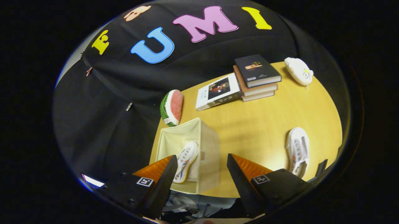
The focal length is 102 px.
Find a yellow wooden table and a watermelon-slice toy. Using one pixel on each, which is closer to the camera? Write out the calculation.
Yellow wooden table: pixel (255, 124), depth ≈ 39.0 cm
Watermelon-slice toy: pixel (172, 107), depth ≈ 59.0 cm
Comparison: 39.0 < 59.0
Closer to the camera: yellow wooden table
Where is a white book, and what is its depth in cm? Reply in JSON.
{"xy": [218, 91], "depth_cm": 52.0}
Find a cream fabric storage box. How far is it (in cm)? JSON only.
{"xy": [204, 140], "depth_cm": 31.0}
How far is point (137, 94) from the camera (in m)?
0.829
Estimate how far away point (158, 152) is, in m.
0.355
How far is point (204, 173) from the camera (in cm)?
25.3
